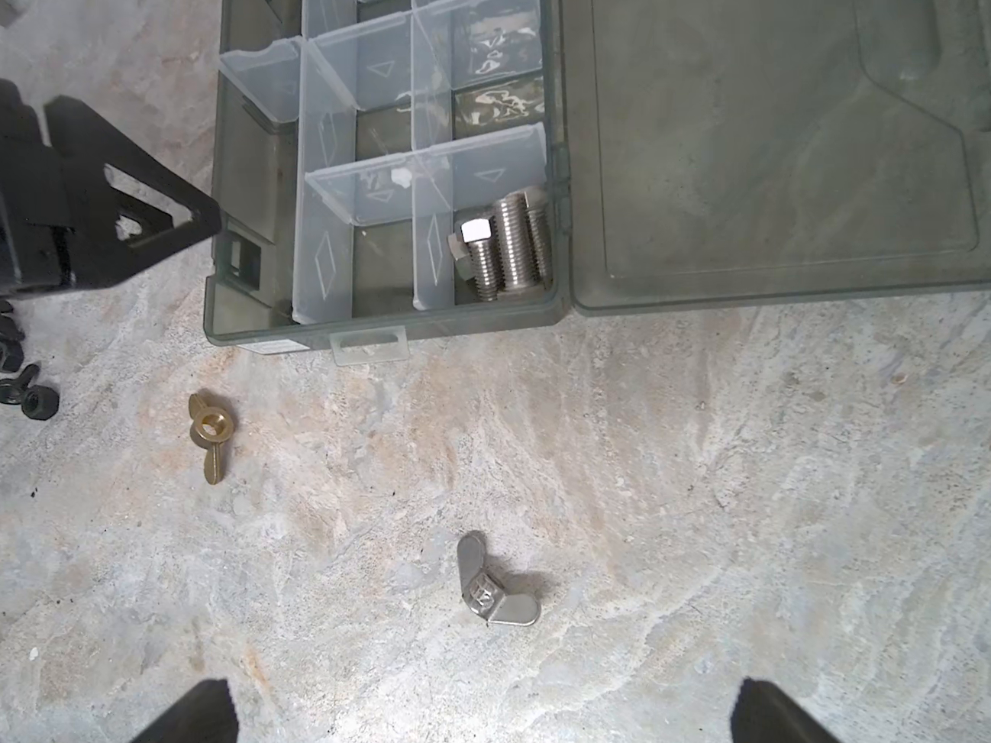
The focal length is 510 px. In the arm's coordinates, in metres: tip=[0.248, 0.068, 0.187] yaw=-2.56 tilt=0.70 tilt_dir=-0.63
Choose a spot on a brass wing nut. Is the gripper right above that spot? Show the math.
Brass wing nut: at (208, 434)
Going straight down, the gripper lands at: (575, 581)
Gap right in the picture ≈ -0.214 m
Gap up in the picture ≈ 0.077 m
Picture right, in the arm's axes = (cos(yaw), sin(yaw)) = (cos(-2.56), sin(-2.56)) = (-0.836, -0.549)
Picture up, in the arm's axes = (-sin(yaw), cos(yaw)) = (0.549, -0.836)
Move = gap right × picture right + gap up × picture up = -0.214 × (-0.836, -0.549) + 0.077 × (0.549, -0.836) = (0.221, 0.053) m
Goal = tip + move = (0.248, 0.068) + (0.221, 0.053) = (0.469, 0.121) m
Distance to move = √(0.221² + 0.053²) = 0.227 m
Lined up (within 0.02 m)? 0.227 ≥ 0.02, so no
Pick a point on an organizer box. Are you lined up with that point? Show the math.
Organizer box: at (392, 325)
Going straight down, the gripper lands at: (575, 581)
Gap right in the picture ≈ -0.081 m
Gap up in the picture ≈ 0.118 m
Picture right, in the arm's axes = (cos(yaw), sin(yaw)) = (cos(-2.56), sin(-2.56)) = (-0.836, -0.549)
Picture up, in the arm's axes = (-sin(yaw), cos(yaw)) = (0.549, -0.836)
Move = gap right × picture right + gap up × picture up = -0.081 × (-0.836, -0.549) + 0.118 × (0.549, -0.836) = (0.132, -0.054) m
Goal = tip + move = (0.248, 0.068) + (0.132, -0.054) = (0.380, 0.014) m
Distance to move = √(0.132² + (-0.054)²) = 0.143 m
Lined up (within 0.02 m)? 0.143 ≥ 0.02, so no
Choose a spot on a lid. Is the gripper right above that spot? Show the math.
Lid: at (805, 121)
Going straight down, the gripper lands at: (575, 581)
Gap right in the picture ≈ 0.123 m
Gap up in the picture ≈ 0.211 m
Picture right, in the arm's axes = (cos(yaw), sin(yaw)) = (cos(-2.56), sin(-2.56)) = (-0.836, -0.549)
Picture up, in the arm's axes = (-sin(yaw), cos(yaw)) = (0.549, -0.836)
Move = gap right × picture right + gap up × picture up = 0.123 × (-0.836, -0.549) + 0.211 × (0.549, -0.836) = (0.013, -0.244) m
Goal = tip + move = (0.248, 0.068) + (0.013, -0.244) = (0.261, -0.176) m
Distance to move = √(0.013² + (-0.244)²) = 0.244 m
Lined up (within 0.02 m)? 0.244 ≥ 0.02, so no
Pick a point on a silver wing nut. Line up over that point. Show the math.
Silver wing nut: at (488, 589)
Going straight down, the gripper lands at: (575, 581)
Gap right in the picture ≈ -0.041 m
Gap up in the picture ≈ -0.003 m
Picture right, in the arm's axes = (cos(yaw), sin(yaw)) = (cos(-2.56), sin(-2.56)) = (-0.836, -0.549)
Picture up, in the arm's axes = (-sin(yaw), cos(yaw)) = (0.549, -0.836)
Move = gap right × picture right + gap up × picture up = -0.041 × (-0.836, -0.549) + (-0.003) × (0.549, -0.836) = (0.033, 0.025) m
Goal = tip + move = (0.248, 0.068) + (0.033, 0.025) = (0.281, 0.093) m
Distance to move = √(0.033² + 0.025²) = 0.041 m
Lined up to begin with (within 0.02 m)? 0.041 ≥ 0.02, so no
